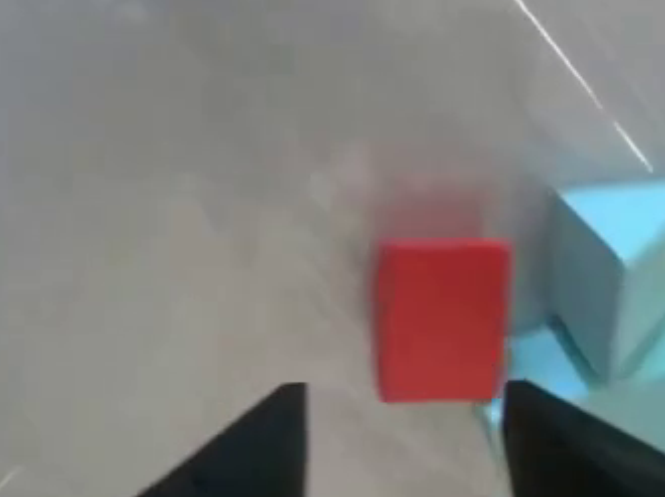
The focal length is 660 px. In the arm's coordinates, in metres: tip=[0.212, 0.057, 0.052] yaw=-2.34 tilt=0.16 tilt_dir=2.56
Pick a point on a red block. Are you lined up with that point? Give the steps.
Red block: pixel (440, 320)
Where the gripper would land: (400, 296)
Error right in the image ≈ 0.009 m
Error up in the image ≈ -0.007 m
Image right, in the arm's axes = (cos(yaw), sin(yaw)) = (cos(-2.34), sin(-2.34)) = (-0.696, -0.718)
Image up, in the arm's axes = (-sin(yaw), cos(yaw)) = (0.718, -0.696)
Move = error right * image right + error up * image up = 0.009 * (-0.696, -0.718) + (-0.007) * (0.718, -0.696) = (-0.011, -0.002) m
Target = tip + move = (0.212, 0.057) + (-0.011, -0.002) = (0.201, 0.055) m
Distance to move = sqrt((-0.011)^2 + (-0.002)^2) = 0.011 m
Lined up (within 0.02 m)? 0.011 < 0.02, so yes
